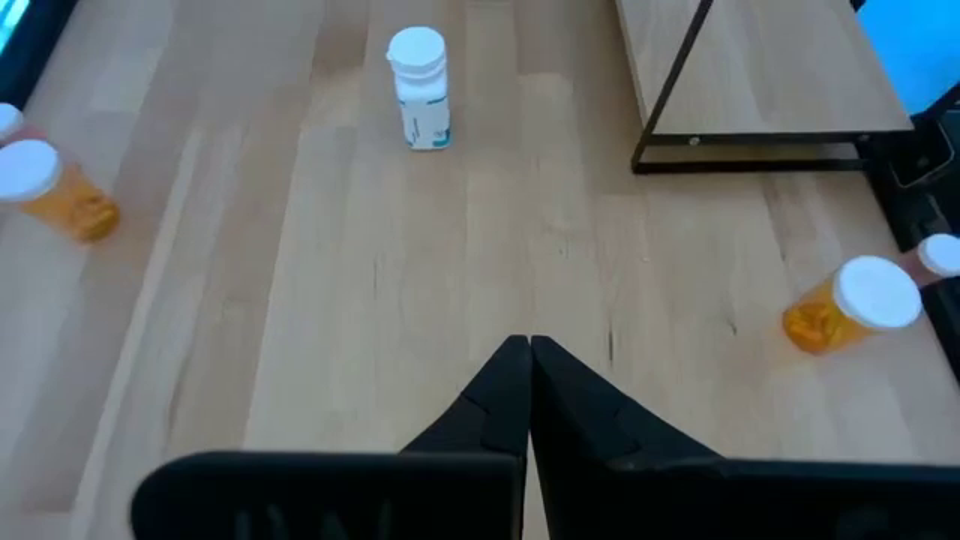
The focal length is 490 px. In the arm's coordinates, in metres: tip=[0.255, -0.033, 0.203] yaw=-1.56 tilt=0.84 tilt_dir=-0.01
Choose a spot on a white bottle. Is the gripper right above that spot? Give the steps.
White bottle: pixel (417, 47)
Going straight down, the gripper lands at: (495, 470)
Error right in the image ≈ -0.056 m
Error up in the image ≈ 0.263 m
Image right, in the arm's axes = (cos(yaw), sin(yaw)) = (cos(-1.56), sin(-1.56)) = (0.011, -1.000)
Image up, in the arm's axes = (-sin(yaw), cos(yaw)) = (1.000, 0.011)
Move = error right × image right + error up × image up = -0.056 × (0.011, -1.000) + 0.263 × (1.000, 0.011) = (0.262, 0.059) m
New position = tip + move = (0.255, -0.033) + (0.262, 0.059) = (0.517, 0.026) m
Length of the move = √(0.262² + 0.059²) = 0.269 m
Lined up (within 0.02 m)? 0.269 ≥ 0.02, so no
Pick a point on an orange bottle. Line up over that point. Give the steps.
Orange bottle: pixel (45, 185)
Going straight down, the gripper lands at: (495, 470)
Error right in the image ≈ -0.291 m
Error up in the image ≈ 0.161 m
Image right, in the arm's axes = (cos(yaw), sin(yaw)) = (cos(-1.56), sin(-1.56)) = (0.011, -1.000)
Image up, in the arm's axes = (-sin(yaw), cos(yaw)) = (1.000, 0.011)
Move = error right × image right + error up × image up = -0.291 × (0.011, -1.000) + 0.161 × (1.000, 0.011) = (0.158, 0.293) m
New position = tip + move = (0.255, -0.033) + (0.158, 0.293) = (0.413, 0.260) m
Length of the move = √(0.158² + 0.293²) = 0.333 m
Already lined up (within 0.02 m)? 0.333 ≥ 0.02, so no
